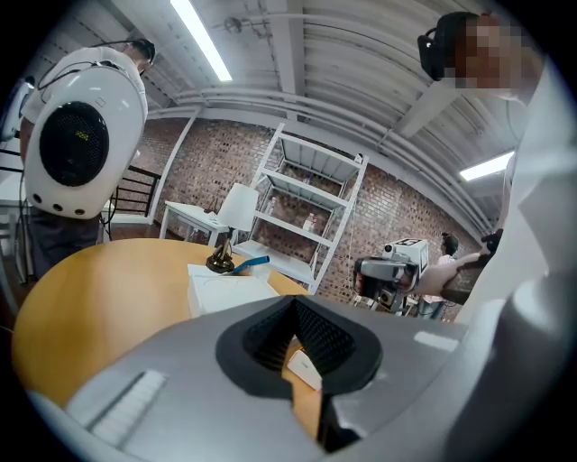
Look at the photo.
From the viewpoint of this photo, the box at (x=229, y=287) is 36.1 cm away.
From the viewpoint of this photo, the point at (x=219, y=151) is 206.5 cm away.
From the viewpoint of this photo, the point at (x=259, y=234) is 194.3 cm away.
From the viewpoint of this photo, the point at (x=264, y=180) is 189.6 cm away.
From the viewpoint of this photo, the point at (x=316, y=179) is 187.3 cm away.
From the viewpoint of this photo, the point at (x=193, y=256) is 55.4 cm away.
